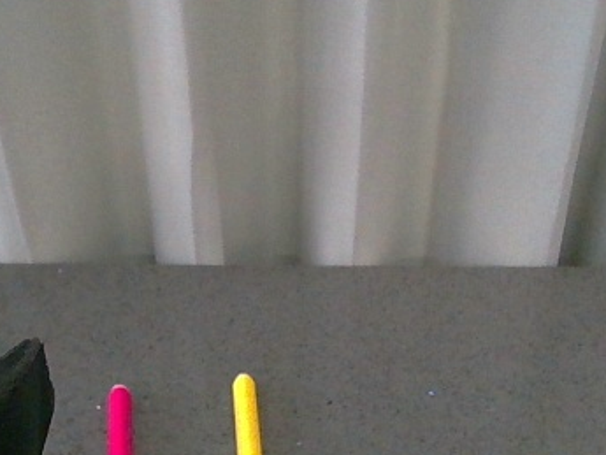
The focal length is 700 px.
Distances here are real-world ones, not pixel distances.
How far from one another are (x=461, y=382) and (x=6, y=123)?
1.367 ft

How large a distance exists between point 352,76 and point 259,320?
0.706 feet

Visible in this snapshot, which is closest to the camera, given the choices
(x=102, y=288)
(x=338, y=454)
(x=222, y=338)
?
(x=338, y=454)

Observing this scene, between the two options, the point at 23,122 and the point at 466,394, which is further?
the point at 23,122

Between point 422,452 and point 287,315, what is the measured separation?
17.4cm

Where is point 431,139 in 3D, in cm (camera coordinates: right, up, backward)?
(11.6, 8.0, -64.2)

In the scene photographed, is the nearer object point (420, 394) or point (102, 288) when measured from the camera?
point (420, 394)

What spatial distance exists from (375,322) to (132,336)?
199mm

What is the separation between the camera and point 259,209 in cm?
67.8

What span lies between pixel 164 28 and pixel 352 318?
0.919 feet

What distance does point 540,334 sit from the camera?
1.891 ft

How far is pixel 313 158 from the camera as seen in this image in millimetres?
626

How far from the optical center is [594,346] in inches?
22.23

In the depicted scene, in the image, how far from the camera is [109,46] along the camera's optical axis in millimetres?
594

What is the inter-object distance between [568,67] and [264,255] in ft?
1.082

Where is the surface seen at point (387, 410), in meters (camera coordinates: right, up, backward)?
(0.059, -0.128, -0.498)

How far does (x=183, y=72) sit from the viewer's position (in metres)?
0.549

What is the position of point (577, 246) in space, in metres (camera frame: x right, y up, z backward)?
(0.273, -0.019, -0.710)

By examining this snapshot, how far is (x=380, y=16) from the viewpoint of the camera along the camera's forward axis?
0.542 m

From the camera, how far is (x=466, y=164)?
25.38 inches

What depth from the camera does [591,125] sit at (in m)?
0.624

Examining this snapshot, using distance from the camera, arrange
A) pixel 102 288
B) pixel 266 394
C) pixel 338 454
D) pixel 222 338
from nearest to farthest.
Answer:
1. pixel 338 454
2. pixel 266 394
3. pixel 222 338
4. pixel 102 288

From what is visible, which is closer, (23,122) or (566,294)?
(23,122)
